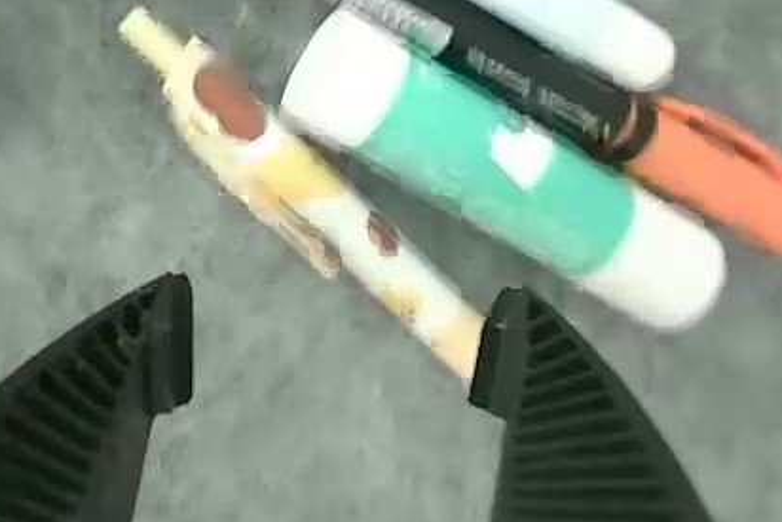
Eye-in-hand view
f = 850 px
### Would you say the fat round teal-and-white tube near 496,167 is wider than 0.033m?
nope

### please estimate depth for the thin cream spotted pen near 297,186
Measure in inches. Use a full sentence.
The thin cream spotted pen near 297,186 has a depth from the camera of 6in.

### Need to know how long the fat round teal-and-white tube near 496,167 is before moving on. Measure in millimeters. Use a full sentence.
End to end, the fat round teal-and-white tube near 496,167 spans about 85mm.

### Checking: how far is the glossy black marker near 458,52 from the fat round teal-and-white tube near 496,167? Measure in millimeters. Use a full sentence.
Taking depth into account, the glossy black marker near 458,52 and the fat round teal-and-white tube near 496,167 are 21mm apart.

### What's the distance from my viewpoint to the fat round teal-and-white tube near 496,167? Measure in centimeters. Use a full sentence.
Along the camera's viewing axis, the fat round teal-and-white tube near 496,167 is 14cm out.

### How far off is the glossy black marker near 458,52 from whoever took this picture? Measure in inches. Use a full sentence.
The z-distance from the camera to the glossy black marker near 458,52 is 6in.

